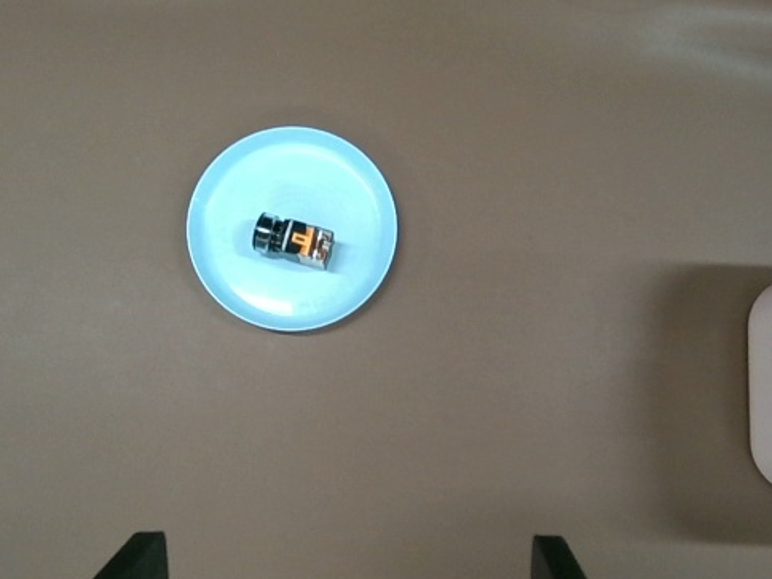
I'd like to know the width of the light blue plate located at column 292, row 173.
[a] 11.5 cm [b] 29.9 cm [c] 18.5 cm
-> c
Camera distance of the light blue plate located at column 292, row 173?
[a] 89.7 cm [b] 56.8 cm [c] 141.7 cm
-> b
